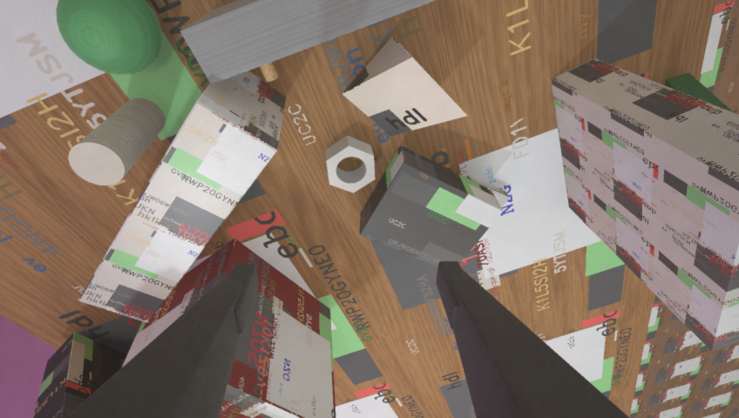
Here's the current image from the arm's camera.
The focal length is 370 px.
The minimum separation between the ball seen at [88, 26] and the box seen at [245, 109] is 1 inch.
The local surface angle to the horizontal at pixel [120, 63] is 41 degrees.
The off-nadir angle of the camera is 36 degrees.
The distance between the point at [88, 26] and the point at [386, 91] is 6 inches.
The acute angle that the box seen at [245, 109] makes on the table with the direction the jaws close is 52 degrees.
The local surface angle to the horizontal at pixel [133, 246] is 0 degrees.
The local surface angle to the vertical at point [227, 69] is 90 degrees.
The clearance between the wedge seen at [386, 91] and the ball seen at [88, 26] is 4 inches.
